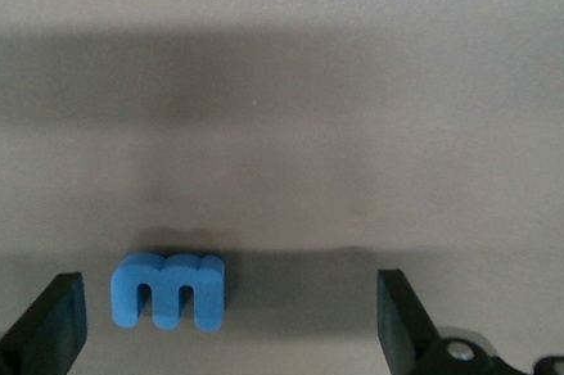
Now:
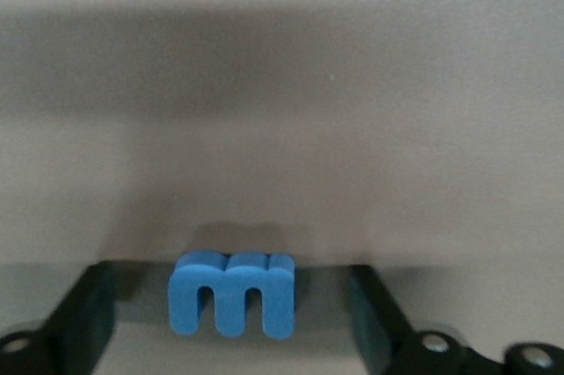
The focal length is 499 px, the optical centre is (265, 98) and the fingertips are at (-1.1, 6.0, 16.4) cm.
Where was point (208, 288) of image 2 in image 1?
[147, 285]
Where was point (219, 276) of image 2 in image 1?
[156, 275]
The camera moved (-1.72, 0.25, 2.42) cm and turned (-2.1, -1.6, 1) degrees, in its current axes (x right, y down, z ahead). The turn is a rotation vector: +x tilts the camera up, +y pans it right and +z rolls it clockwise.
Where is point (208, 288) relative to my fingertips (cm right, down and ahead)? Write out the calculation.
In image 1: (147, 285)
Lens distortion: small
Without the rotation = (147, 285) rotated by (2.1, 1.6, -1) degrees = (166, 265)
Parallax in x = 166 - 208 = -42 px
Pixels from centre = 166 - 265 = -99 px
Depth = (focal length * move right - pixels from centre * move ahead) / parallax = (499 * (-1.72) - (-99) * 2.42) / (-42) = (-858.28 - (-239.58)) / (-42) = -618.7 / (-42) = 14.7 cm
Right of the camera = (x - centre x) * depth / focal length = (208 - 265) * 14.7 / 499 = -1.7 cm
Down from the camera = (y - centre y) * depth / focal length = (288 - 98) * 14.7 / 499 = 5.6 cm
From the fingertips = (right, down, depth) - fingertips = (-1.7, 5.6, 14.7) - (-1.1, 6.0, 16.4) = (-0.6, -0.4, -1.7) cm
Between the fingers? yes
